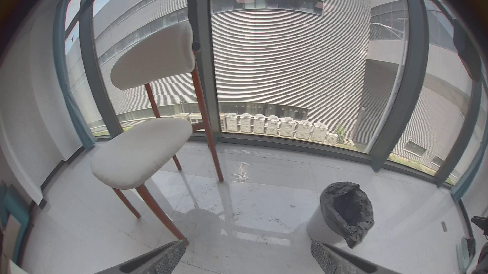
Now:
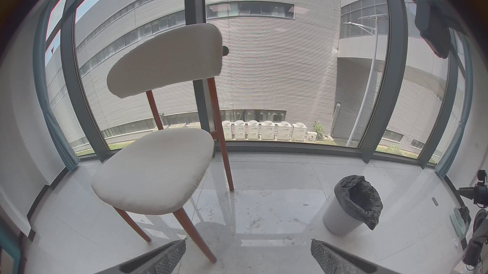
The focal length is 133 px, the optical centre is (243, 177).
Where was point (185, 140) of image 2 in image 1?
[165, 129]
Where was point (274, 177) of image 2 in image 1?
[266, 174]
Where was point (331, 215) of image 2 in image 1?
[314, 222]
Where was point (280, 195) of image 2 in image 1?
[268, 193]
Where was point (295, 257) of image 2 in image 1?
[264, 258]
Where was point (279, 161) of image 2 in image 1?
[277, 157]
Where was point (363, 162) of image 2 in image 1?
[372, 170]
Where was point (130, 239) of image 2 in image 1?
[124, 213]
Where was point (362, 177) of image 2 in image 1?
[357, 186]
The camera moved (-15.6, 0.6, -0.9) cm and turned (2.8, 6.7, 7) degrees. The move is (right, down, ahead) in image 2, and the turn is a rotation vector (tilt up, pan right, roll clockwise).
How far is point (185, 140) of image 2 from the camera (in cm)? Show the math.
Match in image 1: (165, 129)
Lens distortion: too large to triangulate
Depth by eye: about 39.1 cm
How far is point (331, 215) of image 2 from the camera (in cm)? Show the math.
Match in image 1: (314, 222)
Lens distortion: too large to triangulate
Depth by eye: about 55.7 cm
